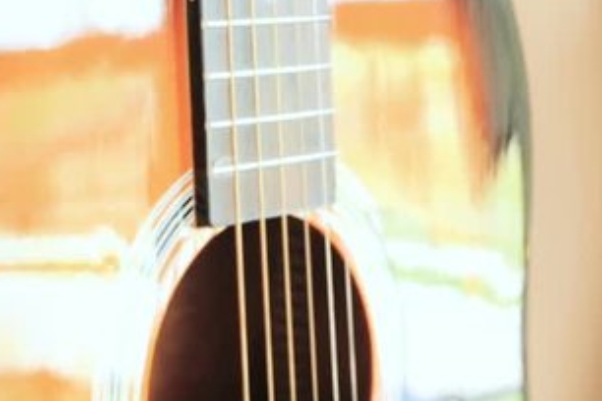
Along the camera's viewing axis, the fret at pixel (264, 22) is twenty-nine inches out.
